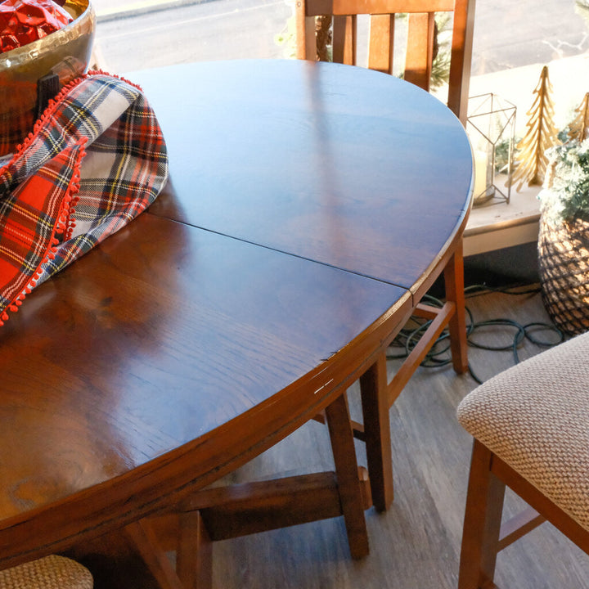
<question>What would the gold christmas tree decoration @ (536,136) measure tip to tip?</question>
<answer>About 0.32 metres, I think.</answer>
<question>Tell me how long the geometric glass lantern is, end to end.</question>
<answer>Approximately 0.28 metres.</answer>
